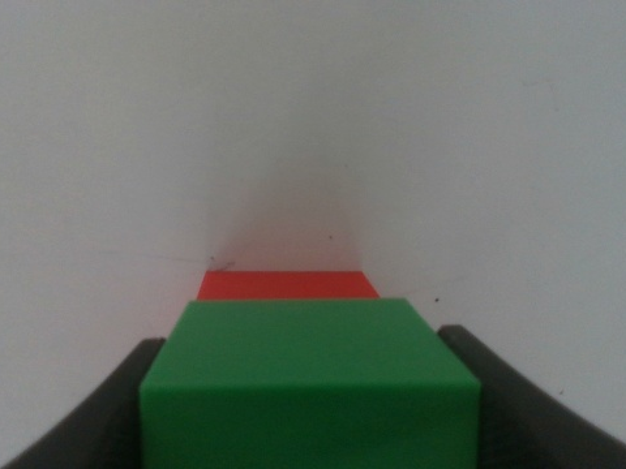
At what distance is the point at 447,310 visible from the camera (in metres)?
0.18

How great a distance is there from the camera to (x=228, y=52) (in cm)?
15.5

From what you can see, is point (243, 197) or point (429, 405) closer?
point (429, 405)

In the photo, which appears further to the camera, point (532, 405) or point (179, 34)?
point (179, 34)

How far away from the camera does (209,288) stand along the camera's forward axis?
0.514 ft

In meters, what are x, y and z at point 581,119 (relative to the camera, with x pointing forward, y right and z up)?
(0.167, 0.074, 0.032)

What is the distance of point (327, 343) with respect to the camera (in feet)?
0.38

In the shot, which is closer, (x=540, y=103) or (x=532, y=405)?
(x=532, y=405)

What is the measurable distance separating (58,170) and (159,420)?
9.3cm

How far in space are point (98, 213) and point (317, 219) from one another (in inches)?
2.38

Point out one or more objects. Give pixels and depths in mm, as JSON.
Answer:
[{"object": "green cube", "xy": [309, 383], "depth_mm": 95}, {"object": "red cube", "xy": [287, 283], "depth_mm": 162}]

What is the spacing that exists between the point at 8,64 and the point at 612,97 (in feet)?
0.53

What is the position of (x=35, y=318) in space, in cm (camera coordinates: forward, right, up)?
(16.6, -7.9, -2.4)

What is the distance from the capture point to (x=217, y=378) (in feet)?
0.32

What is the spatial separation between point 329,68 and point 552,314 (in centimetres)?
9.8

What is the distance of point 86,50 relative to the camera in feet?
0.50

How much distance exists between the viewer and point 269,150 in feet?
0.53

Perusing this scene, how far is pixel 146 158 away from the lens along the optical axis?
159 millimetres
